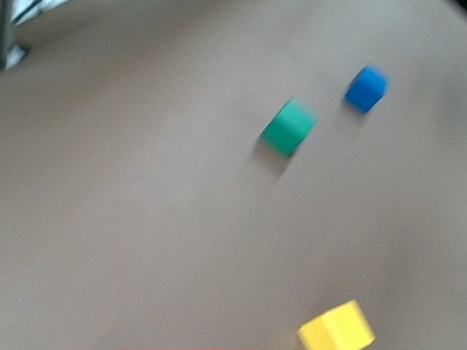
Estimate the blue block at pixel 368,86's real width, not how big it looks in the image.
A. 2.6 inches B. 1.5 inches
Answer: A.
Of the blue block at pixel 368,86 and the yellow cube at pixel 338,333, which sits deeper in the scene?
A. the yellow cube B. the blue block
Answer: B.
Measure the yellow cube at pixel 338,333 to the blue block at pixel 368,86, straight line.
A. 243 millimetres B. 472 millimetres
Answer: B.
